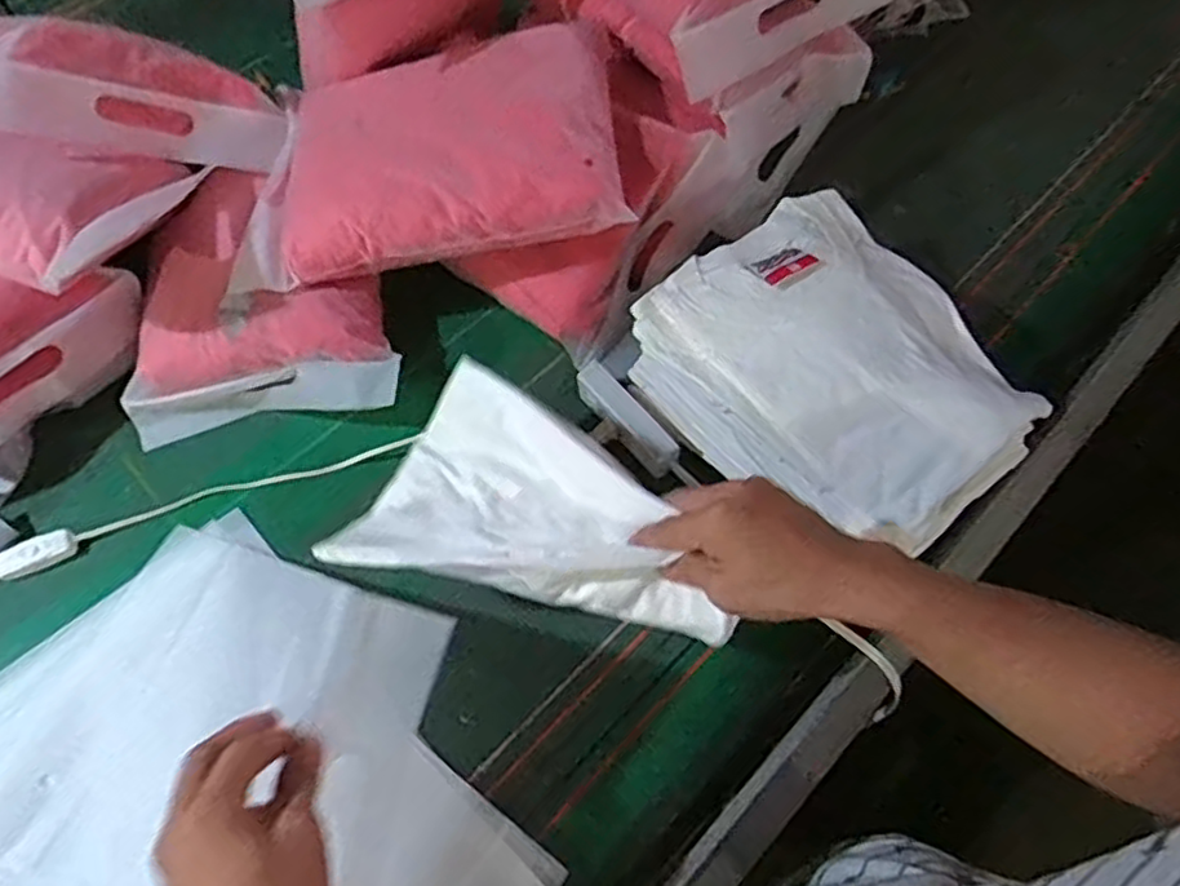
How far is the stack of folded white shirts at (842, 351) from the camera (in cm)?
65.3
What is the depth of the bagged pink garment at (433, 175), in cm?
68.4
